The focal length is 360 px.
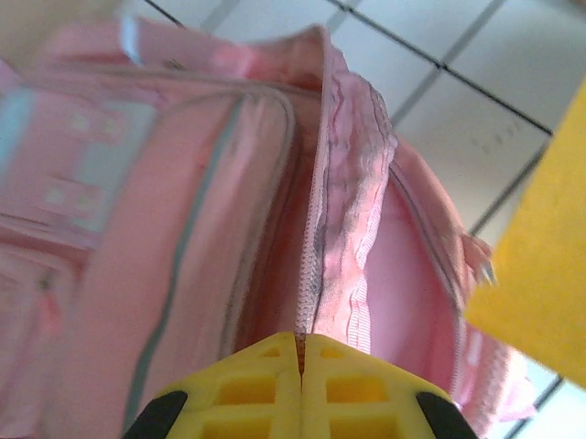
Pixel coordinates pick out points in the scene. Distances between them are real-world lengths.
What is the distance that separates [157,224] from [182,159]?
1.90 inches

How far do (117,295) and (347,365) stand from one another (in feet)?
0.69

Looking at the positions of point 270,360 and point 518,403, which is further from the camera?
point 518,403

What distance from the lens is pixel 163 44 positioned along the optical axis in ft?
0.94

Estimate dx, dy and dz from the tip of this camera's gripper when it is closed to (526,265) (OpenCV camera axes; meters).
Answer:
(0.105, -0.014, 0.068)

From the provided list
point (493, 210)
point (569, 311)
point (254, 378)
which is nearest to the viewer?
point (254, 378)

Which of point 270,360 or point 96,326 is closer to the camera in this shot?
point 270,360

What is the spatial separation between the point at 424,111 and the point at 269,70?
0.13 m

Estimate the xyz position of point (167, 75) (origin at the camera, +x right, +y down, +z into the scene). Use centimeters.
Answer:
(-9.5, -11.2, 27.6)

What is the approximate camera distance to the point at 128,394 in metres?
0.22

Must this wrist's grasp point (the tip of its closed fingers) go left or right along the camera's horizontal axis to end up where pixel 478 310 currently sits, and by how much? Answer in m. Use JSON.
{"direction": "right", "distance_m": 0.092}

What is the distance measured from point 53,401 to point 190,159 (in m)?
0.19

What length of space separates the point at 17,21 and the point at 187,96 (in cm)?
22.6

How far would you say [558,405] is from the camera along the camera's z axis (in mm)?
234

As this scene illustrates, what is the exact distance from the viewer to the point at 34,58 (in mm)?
375

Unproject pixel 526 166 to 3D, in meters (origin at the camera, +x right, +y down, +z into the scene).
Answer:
(0.173, -0.040, 0.263)

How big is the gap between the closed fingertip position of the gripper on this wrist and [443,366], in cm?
15.9

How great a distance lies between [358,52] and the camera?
30.8 centimetres

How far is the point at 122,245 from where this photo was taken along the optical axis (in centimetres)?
25.0

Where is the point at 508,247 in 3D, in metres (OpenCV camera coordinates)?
(0.100, 0.012, 0.166)

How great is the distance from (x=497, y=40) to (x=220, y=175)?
0.24m

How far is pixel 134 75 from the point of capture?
287 millimetres

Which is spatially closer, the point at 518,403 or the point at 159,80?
the point at 518,403

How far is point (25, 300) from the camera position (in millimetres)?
265

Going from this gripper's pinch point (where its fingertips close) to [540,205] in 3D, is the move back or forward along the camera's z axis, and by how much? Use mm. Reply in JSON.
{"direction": "forward", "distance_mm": 61}

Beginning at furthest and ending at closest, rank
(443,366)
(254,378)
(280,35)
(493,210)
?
(280,35) > (493,210) > (443,366) > (254,378)

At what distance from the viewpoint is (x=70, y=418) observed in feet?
0.76
